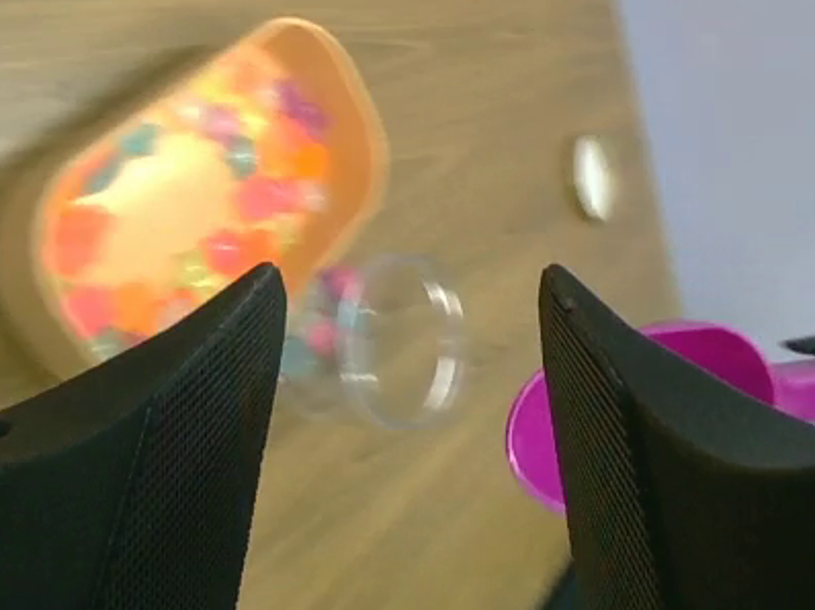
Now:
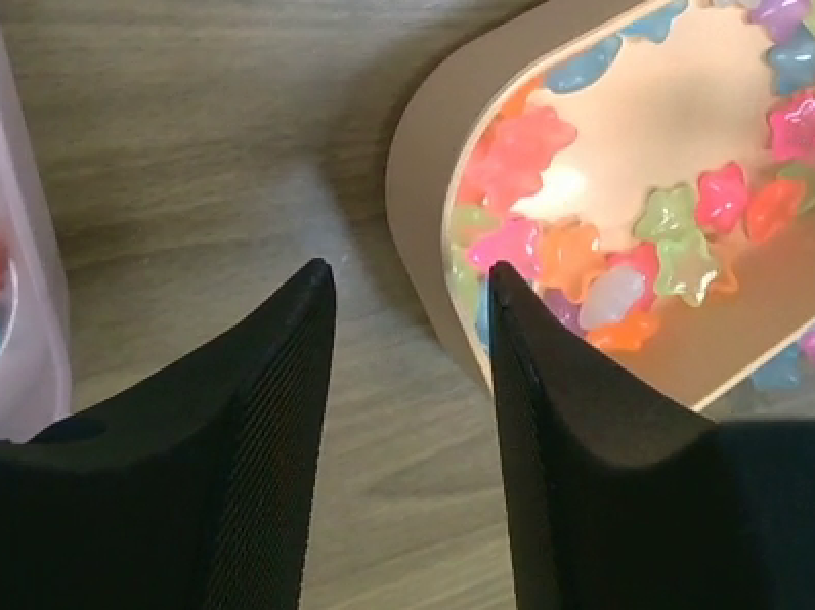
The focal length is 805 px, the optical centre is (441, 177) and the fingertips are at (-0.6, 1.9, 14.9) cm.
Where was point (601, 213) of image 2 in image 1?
[145, 275]
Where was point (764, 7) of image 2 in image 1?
[209, 127]
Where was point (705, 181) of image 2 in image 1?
[208, 242]
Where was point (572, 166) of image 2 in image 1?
[117, 247]
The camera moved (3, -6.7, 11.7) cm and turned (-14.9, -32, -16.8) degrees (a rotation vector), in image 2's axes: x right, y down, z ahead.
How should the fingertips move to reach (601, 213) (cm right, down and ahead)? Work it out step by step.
Match in image 1: (145, 275)
Lens distortion: small
With the camera's turn undone = (145, 275) rotated by (14.9, 32, 16.8) degrees = (621, 41)
Disparity in y = 41 - 213 = -172 px
Pixels from centre = 41 - 177 = -136 px
Depth = (focal length · move down - pixels from centre · move ahead) / disparity = (805 · (-6.7) - (-136) · 11.7) / (-172) = (-5393.5 - (-1591.2)) / (-172) = -3802.3 / (-172) = 22.1 cm
Right of the camera = (x - centre x) · depth / focal length = (601 - 441) · 22.1 / 805 = 4.4 cm
Down from the camera = (y - centre y) · depth / focal length = (213 - 177) · 22.1 / 805 = 1.0 cm
Offset = (right, down, depth) - fingertips = (4.4, 1.0, 22.1) - (-0.6, 1.9, 14.9) = (5.0, -0.9, 7.2) cm
If I closed now, would that point be between the fingertips? no
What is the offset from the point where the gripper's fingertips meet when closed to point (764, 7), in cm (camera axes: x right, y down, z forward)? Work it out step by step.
Match in image 1: (209, 127)
Lens distortion: small
With the camera's turn undone = (209, 127) rotated by (14.9, 32, 16.8) degrees = (727, -96)
Disparity in y = -96 - 7 = -103 px
Pixels from centre = -96 - 177 = -273 px
Depth = (focal length · move down - pixels from centre · move ahead) / disparity = (805 · (-6.7) - (-273) · 11.7) / (-103) = (-5393.5 - (-3194.1)) / (-103) = -2199.4 / (-103) = 21.4 cm
Right of the camera = (x - centre x) · depth / focal length = (764 - 441) · 21.4 / 805 = 8.6 cm
Down from the camera = (y - centre y) · depth / focal length = (7 - 177) · 21.4 / 805 = -4.5 cm
Offset = (right, down, depth) - fingertips = (8.6, -4.5, 21.4) - (-0.6, 1.9, 14.9) = (9.2, -6.4, 6.5) cm
If I closed now, would that point be between the fingertips? no
